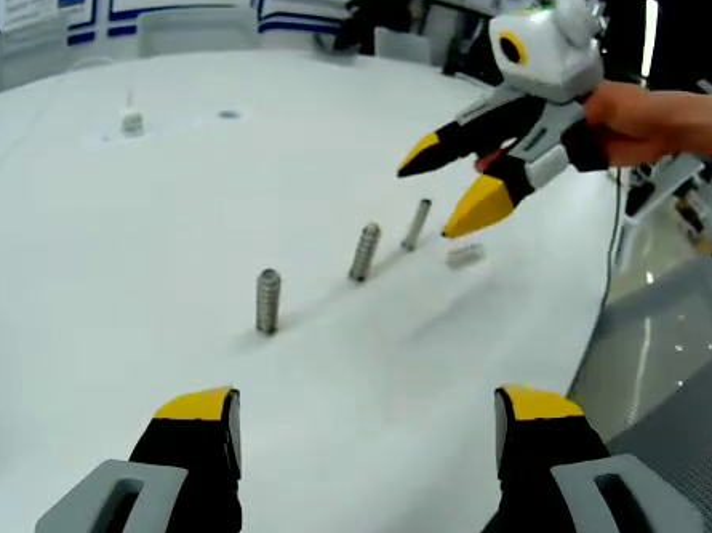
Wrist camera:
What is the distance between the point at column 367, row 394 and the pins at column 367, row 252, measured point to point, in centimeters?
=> 11.4 centimeters.
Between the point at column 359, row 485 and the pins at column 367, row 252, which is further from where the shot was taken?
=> The pins at column 367, row 252.
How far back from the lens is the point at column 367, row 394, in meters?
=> 0.224 meters.
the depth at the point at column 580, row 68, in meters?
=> 0.161 meters.
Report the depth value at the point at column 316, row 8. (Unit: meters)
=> 1.972 meters.
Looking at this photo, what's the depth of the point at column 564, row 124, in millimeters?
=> 179 millimeters.
